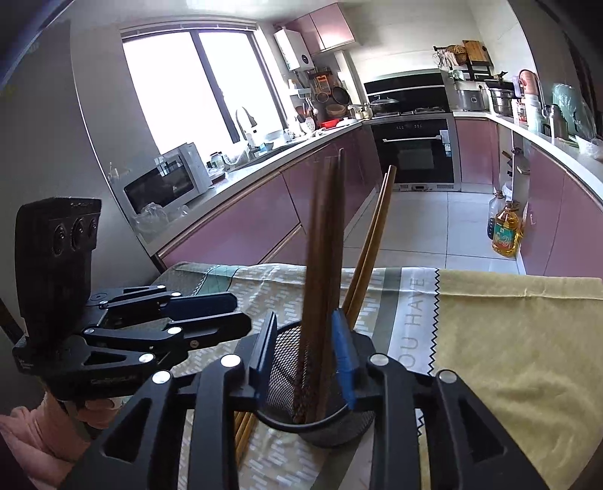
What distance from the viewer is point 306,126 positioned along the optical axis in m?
1.99

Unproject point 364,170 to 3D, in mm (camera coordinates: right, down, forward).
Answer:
(579, -862, 2021)

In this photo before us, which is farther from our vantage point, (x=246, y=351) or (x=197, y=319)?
(x=197, y=319)

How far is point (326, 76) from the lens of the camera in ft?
6.64

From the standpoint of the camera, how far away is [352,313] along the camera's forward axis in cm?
13.7

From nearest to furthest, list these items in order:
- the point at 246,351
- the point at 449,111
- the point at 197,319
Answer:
the point at 246,351
the point at 197,319
the point at 449,111

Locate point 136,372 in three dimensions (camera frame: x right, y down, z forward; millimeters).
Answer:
(-71, 47, 71)

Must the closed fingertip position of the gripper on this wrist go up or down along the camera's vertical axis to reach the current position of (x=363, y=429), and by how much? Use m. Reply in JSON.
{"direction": "down", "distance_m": 0.109}

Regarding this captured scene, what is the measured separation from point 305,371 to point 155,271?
1.977 ft

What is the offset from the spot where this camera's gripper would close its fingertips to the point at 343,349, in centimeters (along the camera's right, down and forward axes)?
(1.5, -0.2, -4.3)

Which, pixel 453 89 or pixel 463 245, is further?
pixel 453 89

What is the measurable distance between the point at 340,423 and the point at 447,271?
234 millimetres

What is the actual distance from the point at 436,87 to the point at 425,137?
2.161 ft

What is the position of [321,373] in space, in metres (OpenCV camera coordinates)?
(0.013, 0.076, 0.145)

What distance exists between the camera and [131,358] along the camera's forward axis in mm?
76

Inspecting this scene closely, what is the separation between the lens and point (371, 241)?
0.13 meters

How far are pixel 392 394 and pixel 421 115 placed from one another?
223.5cm

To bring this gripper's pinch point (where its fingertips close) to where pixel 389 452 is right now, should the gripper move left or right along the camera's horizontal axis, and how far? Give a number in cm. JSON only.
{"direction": "right", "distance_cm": 2.0}

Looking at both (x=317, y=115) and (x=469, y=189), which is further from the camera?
(x=317, y=115)

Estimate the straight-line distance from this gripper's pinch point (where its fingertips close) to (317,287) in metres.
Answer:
0.02

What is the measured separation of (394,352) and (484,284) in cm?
14.8

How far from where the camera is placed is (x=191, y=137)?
4.279ft

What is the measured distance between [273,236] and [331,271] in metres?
0.98

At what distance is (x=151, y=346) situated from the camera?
93 mm

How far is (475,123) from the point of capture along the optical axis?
128.6 centimetres

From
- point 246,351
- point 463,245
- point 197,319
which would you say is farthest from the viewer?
point 463,245

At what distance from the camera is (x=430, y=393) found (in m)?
0.06
